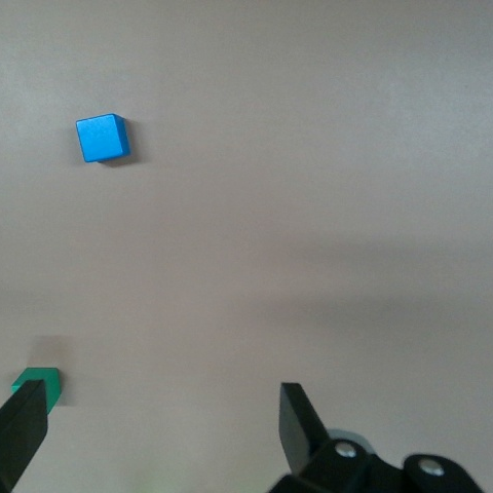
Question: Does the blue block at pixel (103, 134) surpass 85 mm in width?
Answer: no

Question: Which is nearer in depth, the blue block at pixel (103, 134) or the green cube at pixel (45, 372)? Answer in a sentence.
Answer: Checking the blue block at pixel (103, 134) against the green cube at pixel (45, 372), the one with less depth is the blue block.

